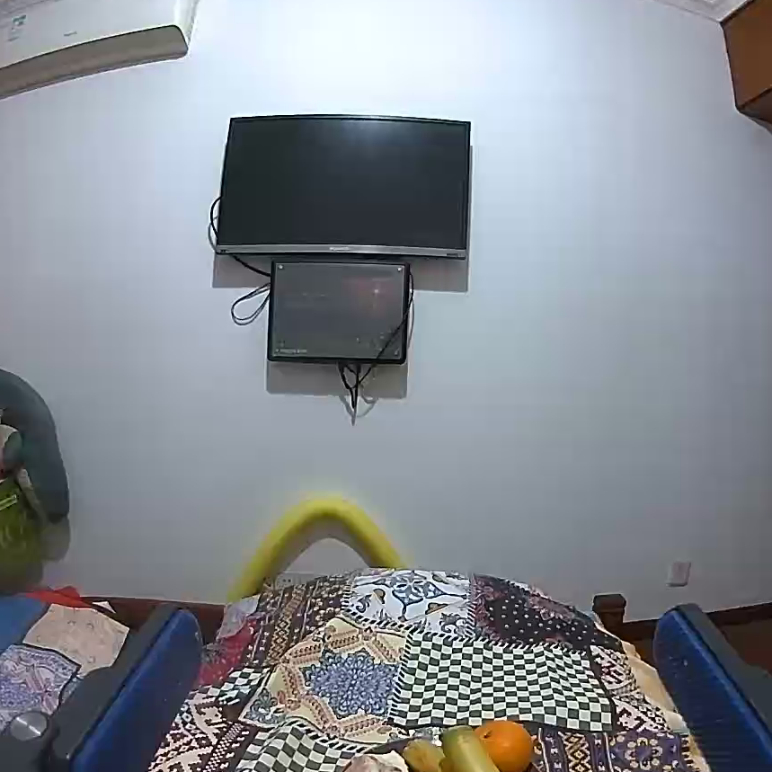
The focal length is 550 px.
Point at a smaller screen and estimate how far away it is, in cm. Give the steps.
Location: (337, 311)
Opposite edges: (270, 310), (406, 313)
Size in the image = sqrt((406 - 270)^2 + (313 - 310)^2) = 136 px
Real size ≈ 38.2 cm
Depth = focal length * real size / size in the image = 550 * 38.2 / 136 = 154.5 cm
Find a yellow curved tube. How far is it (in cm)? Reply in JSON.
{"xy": [321, 510], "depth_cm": 163.1}
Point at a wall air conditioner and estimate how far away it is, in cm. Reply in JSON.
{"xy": [93, 35], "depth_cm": 115.9}
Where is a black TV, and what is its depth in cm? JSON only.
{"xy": [344, 188], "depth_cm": 143.7}
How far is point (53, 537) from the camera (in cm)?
155.4
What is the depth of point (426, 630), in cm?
77.2
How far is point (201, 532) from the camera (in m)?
1.618
